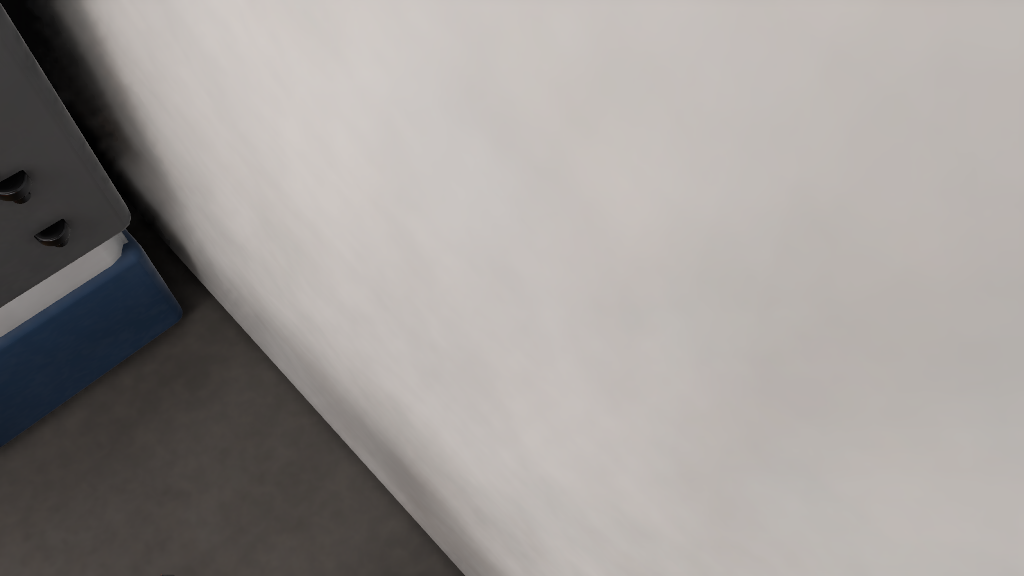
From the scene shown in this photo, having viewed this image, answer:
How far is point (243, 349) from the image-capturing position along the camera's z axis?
1.95 m

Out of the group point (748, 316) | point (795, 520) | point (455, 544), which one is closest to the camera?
point (748, 316)

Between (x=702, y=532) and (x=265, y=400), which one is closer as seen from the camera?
(x=702, y=532)

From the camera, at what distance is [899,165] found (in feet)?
0.73

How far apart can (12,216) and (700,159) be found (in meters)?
1.12

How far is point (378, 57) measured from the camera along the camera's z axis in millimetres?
423

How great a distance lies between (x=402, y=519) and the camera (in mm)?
1869

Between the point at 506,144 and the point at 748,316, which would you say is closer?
the point at 748,316

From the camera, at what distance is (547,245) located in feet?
1.37

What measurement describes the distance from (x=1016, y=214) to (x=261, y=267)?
1098mm

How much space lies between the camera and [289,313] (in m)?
1.24

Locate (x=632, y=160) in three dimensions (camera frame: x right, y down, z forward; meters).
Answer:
(0.053, -0.056, 0.314)

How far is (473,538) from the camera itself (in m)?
1.34

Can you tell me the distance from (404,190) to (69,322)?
134.9cm

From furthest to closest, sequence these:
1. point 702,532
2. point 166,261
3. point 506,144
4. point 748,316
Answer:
1. point 166,261
2. point 702,532
3. point 506,144
4. point 748,316

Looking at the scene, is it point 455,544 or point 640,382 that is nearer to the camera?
point 640,382

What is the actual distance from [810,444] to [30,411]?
6.178 feet

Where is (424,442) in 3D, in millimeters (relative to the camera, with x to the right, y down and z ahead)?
(-134, 237, 1089)

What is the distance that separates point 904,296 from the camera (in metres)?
0.25

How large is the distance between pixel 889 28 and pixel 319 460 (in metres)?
1.87

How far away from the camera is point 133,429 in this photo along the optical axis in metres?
1.82

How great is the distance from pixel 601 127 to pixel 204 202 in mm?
1001

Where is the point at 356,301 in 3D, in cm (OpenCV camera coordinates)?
(-18.4, 1.6, 83.8)
